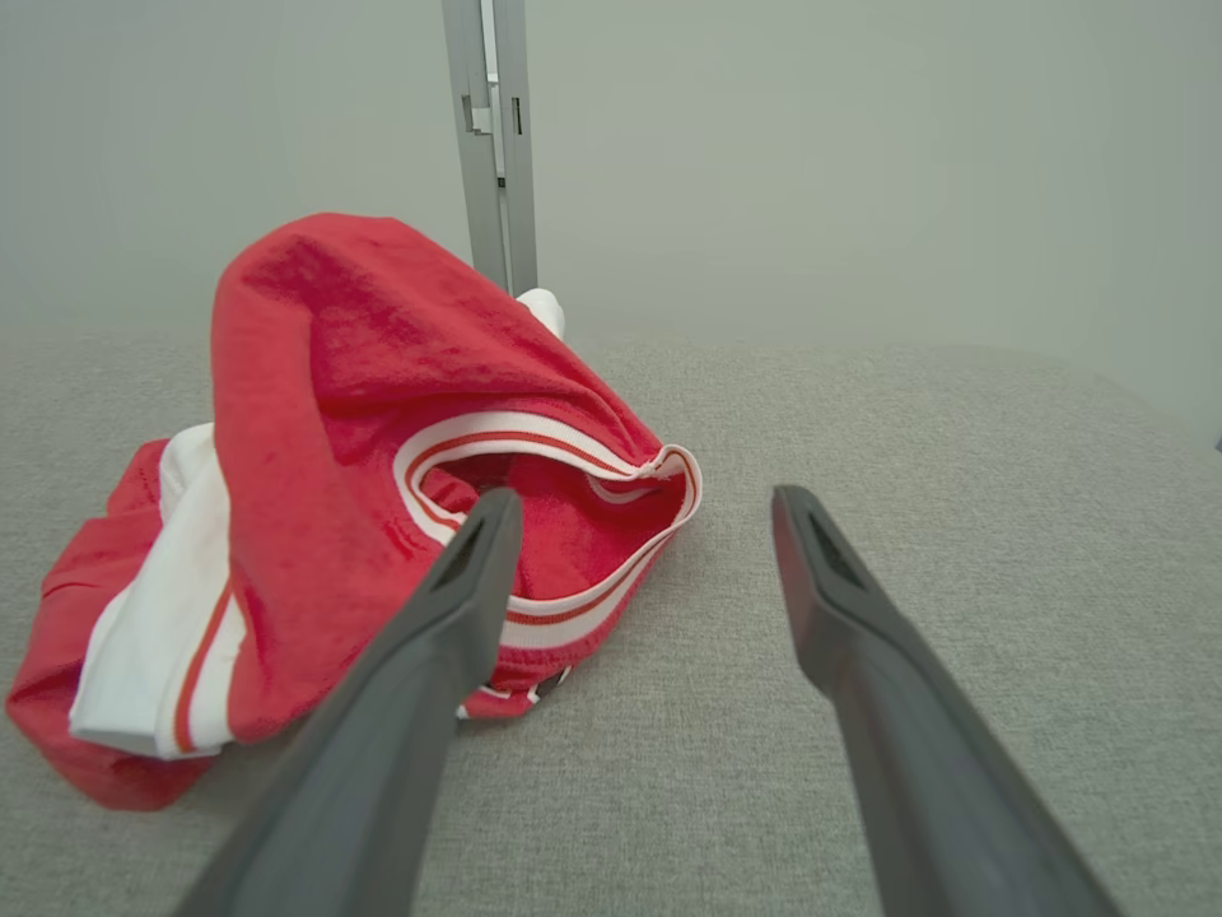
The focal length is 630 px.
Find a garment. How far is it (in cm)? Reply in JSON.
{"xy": [404, 396], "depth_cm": 20.5}
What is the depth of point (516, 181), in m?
0.702
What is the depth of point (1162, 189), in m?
0.667
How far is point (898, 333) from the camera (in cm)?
77.1
